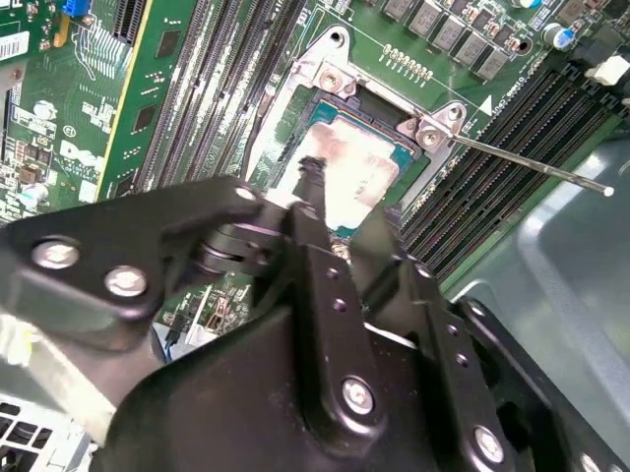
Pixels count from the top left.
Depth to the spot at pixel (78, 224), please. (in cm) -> Approx. 7.0 cm
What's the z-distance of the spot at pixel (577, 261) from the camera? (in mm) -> Approx. 156 mm
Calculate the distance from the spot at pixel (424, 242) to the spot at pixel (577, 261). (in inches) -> Approx. 2.5 in
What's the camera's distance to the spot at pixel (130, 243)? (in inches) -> Approx. 2.9 in
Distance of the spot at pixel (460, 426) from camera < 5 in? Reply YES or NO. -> YES
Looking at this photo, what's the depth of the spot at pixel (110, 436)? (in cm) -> Approx. 5.2 cm
